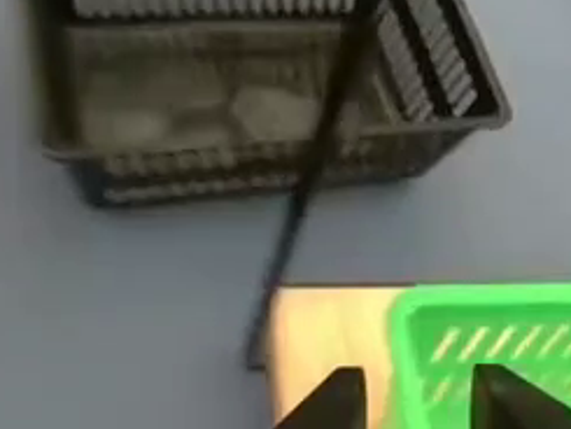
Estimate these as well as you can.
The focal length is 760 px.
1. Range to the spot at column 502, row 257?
11.5 inches
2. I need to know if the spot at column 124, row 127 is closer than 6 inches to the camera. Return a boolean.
false
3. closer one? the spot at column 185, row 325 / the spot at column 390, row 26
the spot at column 185, row 325
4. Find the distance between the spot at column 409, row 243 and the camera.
11.3 inches
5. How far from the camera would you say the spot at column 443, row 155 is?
11.2 inches
